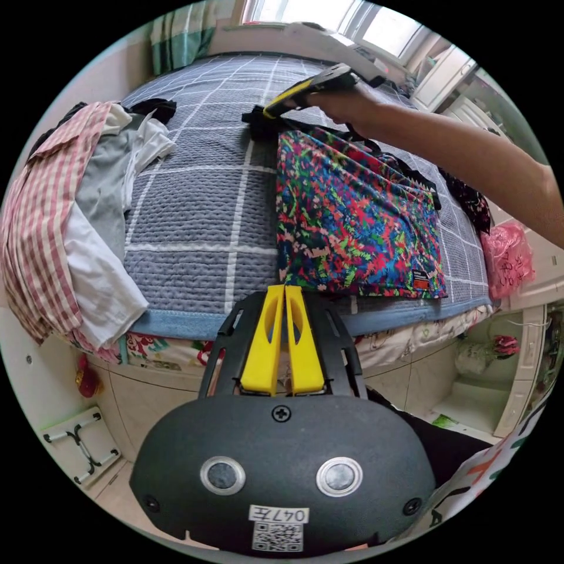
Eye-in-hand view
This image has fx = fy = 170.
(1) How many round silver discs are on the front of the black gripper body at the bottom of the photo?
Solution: There are two round silver discs.
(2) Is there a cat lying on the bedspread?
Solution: No, there is no cat on the bedspread.
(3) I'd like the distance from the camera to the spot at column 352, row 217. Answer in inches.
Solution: 9.0
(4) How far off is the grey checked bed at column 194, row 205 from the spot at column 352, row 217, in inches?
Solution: 9.3
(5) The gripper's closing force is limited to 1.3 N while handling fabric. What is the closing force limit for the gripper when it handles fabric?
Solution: The closing force limit is 1.3 N.
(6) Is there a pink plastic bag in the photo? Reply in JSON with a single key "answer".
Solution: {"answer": "yes"}
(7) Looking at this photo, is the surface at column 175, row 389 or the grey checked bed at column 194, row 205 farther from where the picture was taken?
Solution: surface at column 175, row 389
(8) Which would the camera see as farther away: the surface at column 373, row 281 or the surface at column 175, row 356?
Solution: surface at column 373, row 281
